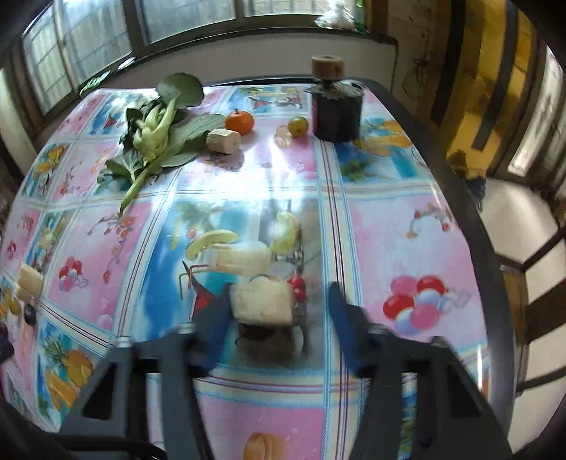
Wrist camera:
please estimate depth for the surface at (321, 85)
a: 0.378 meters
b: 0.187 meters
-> b
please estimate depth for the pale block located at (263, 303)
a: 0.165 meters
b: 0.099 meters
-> b
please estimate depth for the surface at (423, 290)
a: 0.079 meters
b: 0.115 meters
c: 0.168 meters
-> b
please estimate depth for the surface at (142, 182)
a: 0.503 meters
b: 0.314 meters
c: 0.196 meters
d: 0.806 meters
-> c
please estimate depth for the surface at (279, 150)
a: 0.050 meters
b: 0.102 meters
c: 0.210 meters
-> c
